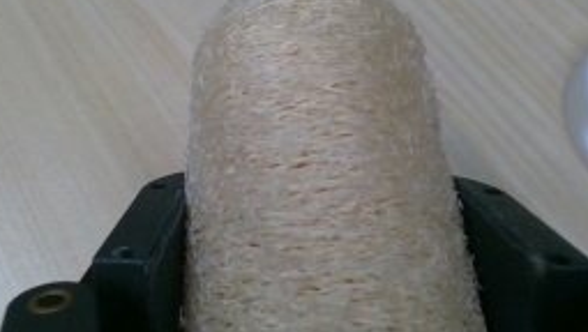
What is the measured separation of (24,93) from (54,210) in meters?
0.045

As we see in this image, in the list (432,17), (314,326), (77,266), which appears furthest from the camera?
(432,17)

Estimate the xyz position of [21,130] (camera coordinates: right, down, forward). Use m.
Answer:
(-0.088, -0.012, 0.156)

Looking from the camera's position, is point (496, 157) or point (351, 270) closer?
point (351, 270)

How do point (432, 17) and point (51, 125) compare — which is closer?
point (51, 125)

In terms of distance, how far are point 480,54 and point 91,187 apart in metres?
0.136

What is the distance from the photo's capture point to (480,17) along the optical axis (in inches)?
7.16

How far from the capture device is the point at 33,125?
15.7 centimetres

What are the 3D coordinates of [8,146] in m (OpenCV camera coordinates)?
(-0.091, -0.006, 0.153)

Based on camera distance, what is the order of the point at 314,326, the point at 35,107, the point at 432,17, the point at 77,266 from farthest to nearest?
the point at 432,17, the point at 35,107, the point at 77,266, the point at 314,326

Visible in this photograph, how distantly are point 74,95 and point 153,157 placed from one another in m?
0.036

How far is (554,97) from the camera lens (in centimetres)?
16.9

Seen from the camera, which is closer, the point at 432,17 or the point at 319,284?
the point at 319,284

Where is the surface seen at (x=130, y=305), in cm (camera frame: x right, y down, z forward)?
(-2.1, 1.8, 6.3)

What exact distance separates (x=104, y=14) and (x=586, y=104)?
0.161m

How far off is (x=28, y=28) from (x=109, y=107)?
46 mm

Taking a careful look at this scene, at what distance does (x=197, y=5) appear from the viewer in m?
0.179

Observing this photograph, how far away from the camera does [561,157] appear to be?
16.0 centimetres

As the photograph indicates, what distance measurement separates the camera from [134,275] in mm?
62

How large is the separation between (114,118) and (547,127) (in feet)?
0.457

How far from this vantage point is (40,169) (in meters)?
0.151

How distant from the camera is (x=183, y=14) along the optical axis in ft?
0.582

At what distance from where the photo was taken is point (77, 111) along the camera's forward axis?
0.523 ft
